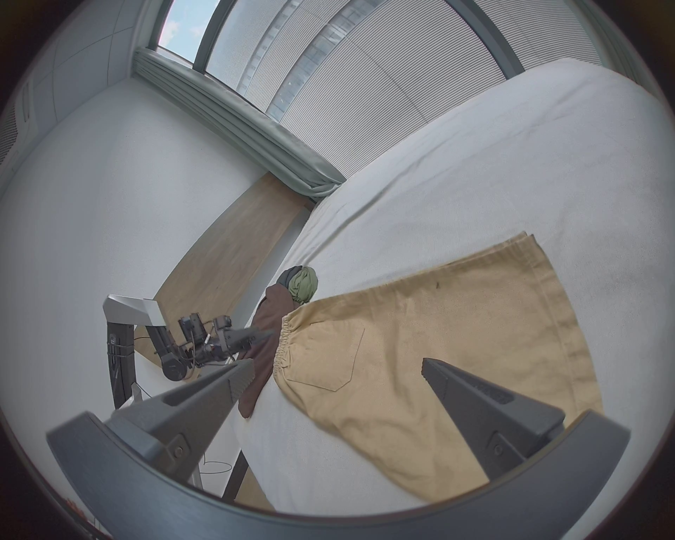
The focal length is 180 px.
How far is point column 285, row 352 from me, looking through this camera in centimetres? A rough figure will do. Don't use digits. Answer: Thirty-six centimetres.
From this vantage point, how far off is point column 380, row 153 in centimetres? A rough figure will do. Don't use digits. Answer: One hundred seven centimetres.
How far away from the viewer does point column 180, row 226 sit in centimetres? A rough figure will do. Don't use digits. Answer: Eighty-four centimetres.
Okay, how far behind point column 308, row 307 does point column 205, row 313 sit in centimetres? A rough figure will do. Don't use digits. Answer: Forty-four centimetres.
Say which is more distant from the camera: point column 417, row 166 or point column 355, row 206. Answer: Point column 355, row 206.
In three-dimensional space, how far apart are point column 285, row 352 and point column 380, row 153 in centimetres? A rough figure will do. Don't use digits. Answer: One hundred twenty-six centimetres.
